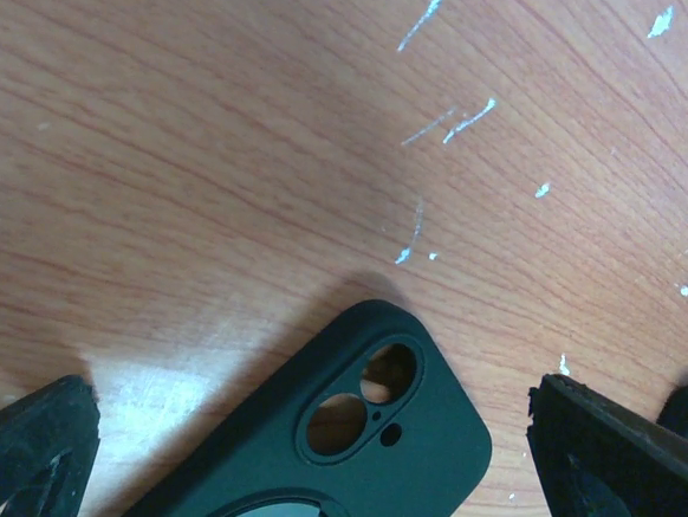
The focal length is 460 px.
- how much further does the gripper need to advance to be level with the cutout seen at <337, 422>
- Around 14 millimetres forward.
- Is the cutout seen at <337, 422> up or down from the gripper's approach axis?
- Go down.
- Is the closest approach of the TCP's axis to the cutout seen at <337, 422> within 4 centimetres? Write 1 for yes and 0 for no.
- 1
